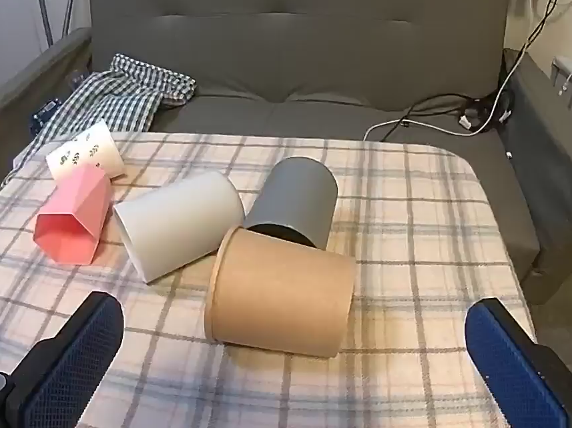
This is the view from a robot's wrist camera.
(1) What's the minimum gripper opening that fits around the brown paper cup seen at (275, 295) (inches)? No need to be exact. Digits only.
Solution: 3
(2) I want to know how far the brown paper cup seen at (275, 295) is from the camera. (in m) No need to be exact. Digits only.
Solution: 0.25
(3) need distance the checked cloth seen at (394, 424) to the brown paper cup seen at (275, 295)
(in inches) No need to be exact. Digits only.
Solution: 5
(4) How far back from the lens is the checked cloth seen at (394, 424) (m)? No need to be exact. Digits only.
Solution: 0.24
